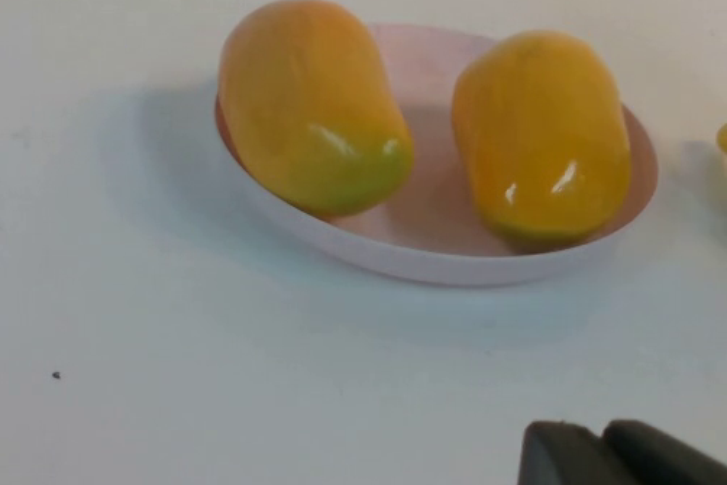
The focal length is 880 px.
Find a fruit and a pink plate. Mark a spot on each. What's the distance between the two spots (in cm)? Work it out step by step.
Fruit: at (310, 110), depth ≈ 31.1 cm
Pink plate: at (426, 233), depth ≈ 34.8 cm
Gap in the image plane ≈ 6.3 cm
Depth gap = 34.8 − 31.1 = 3.7 cm
Distance = √(gap in the image plane² + depth gap²) = √(6.3² + 3.7²) = 7.3 cm
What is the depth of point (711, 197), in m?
0.39
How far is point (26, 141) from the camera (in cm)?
37.9
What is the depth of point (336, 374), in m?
0.29
